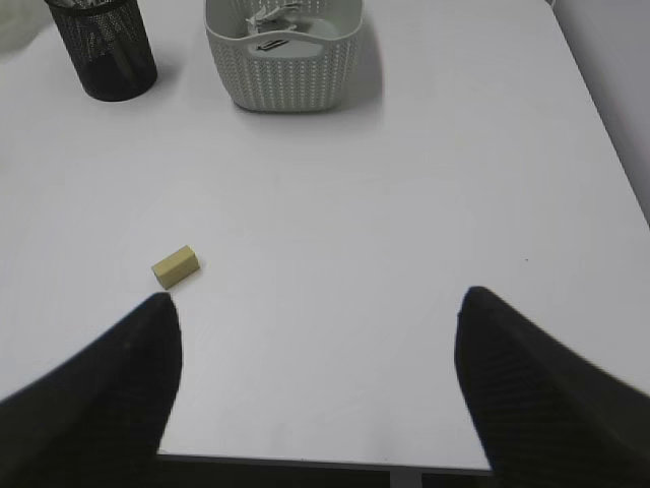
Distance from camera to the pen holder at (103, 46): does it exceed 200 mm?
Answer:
yes
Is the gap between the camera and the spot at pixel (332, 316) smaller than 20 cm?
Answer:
no
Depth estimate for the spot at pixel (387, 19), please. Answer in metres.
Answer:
0.613 m from the camera.
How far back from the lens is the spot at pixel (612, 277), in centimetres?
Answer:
Depth: 39.1 cm.
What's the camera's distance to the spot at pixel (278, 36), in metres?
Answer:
Approximately 0.438 m.
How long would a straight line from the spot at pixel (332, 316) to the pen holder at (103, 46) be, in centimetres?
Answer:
It comes to 33.4 cm.
